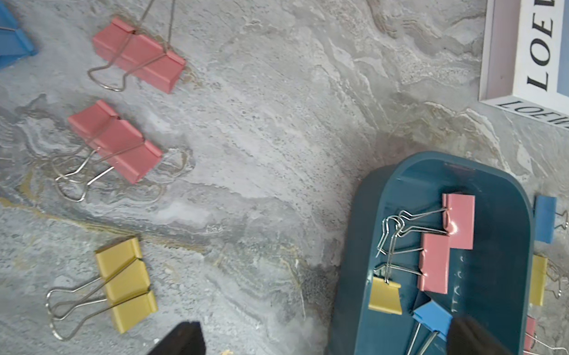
Checking pixel (297, 75) against pixel (540, 225), the farther from the camera turns out to be pixel (540, 225).
Pixel (10, 194) has a depth from the camera of 21.6 centimeters.
Relative to the camera, pixel (560, 34) sits at a depth of 28.2 centimeters.
The range from the camera to pixel (477, 205) is 28.4 centimeters.
Pixel (41, 235) has a depth from the camera of 22.1 centimeters.
Straight-line distance, pixel (477, 205) to pixel (560, 34): 19.5 centimeters.
From the viewpoint of this photo, pixel (214, 36) is 24.0 centimeters away.
From pixel (297, 75) to pixel (41, 235) it is 20.1 centimeters.
